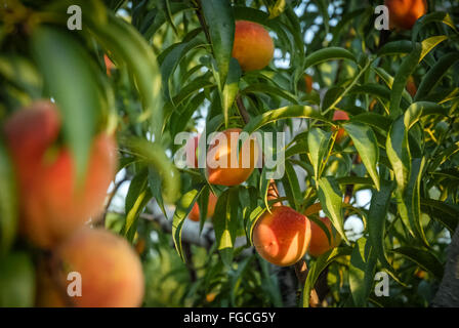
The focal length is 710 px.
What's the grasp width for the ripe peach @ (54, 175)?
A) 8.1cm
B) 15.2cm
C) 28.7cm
A)
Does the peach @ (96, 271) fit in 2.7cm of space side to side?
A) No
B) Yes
A)
